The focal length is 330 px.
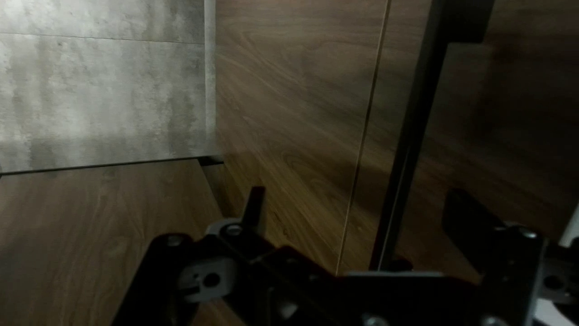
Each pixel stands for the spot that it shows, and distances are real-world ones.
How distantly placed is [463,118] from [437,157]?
0.03 m

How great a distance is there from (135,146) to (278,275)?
865 millimetres

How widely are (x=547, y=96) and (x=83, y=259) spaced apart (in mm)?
557

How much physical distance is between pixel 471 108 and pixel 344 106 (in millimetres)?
128

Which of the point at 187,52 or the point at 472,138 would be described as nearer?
the point at 472,138

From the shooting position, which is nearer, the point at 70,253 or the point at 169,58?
the point at 70,253

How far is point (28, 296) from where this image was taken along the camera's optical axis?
0.41 meters

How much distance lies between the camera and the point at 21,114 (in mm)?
724

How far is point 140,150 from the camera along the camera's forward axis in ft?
2.82

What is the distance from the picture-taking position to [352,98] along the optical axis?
0.29 meters

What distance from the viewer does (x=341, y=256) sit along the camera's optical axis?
332 mm

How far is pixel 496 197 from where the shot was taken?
7.00 inches

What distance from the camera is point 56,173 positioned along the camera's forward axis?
70.3 cm

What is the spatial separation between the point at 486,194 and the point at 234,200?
0.57 m

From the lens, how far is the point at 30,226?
53.5 centimetres

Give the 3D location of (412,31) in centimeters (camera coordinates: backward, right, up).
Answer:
(-21.9, 8.0, 8.8)

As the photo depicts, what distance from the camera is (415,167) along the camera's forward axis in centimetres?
19.4

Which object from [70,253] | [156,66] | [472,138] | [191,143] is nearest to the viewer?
[472,138]

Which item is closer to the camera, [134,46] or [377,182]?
[377,182]

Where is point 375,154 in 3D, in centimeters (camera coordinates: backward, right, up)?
(-26.7, 6.7, 0.8)

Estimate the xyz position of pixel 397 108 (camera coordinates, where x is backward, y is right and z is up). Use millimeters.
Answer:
(-238, 76, 40)

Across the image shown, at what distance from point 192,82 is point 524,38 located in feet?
2.60

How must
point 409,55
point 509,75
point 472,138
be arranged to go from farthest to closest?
point 409,55 > point 472,138 > point 509,75
